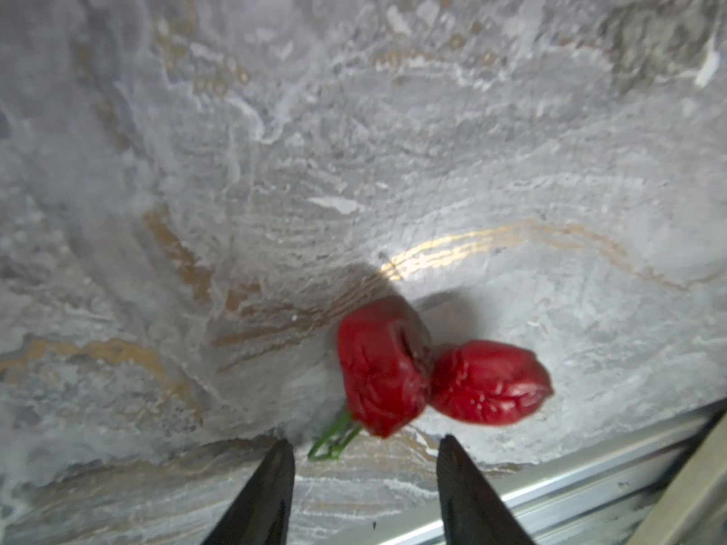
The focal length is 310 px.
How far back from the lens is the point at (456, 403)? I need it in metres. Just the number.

0.083

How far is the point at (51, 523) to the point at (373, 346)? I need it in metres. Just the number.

0.112

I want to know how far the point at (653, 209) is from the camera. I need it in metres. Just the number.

0.101

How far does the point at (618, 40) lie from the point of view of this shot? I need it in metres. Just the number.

0.079

